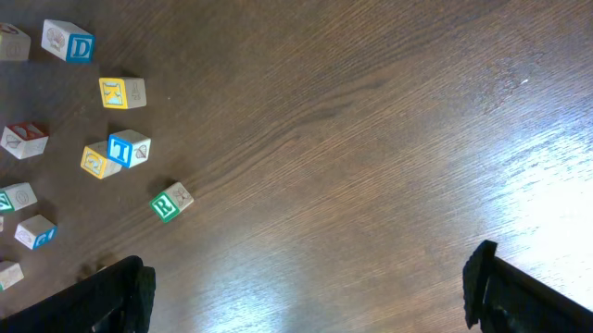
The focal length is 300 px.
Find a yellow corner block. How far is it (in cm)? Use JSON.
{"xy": [112, 84], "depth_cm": 30.5}
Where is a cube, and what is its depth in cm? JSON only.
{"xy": [25, 138], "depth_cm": 36.0}
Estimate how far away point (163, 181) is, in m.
0.367
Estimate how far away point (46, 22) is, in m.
0.301
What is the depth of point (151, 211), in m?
0.386
